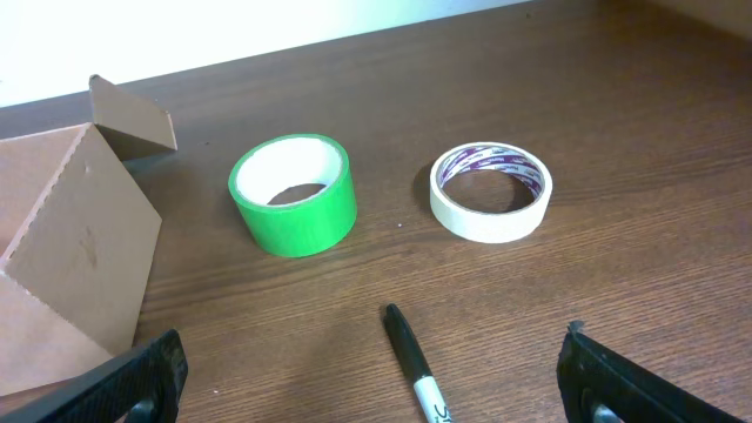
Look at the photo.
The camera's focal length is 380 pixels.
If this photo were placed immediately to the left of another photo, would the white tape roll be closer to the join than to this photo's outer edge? Yes.
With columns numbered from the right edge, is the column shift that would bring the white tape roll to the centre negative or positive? Positive.
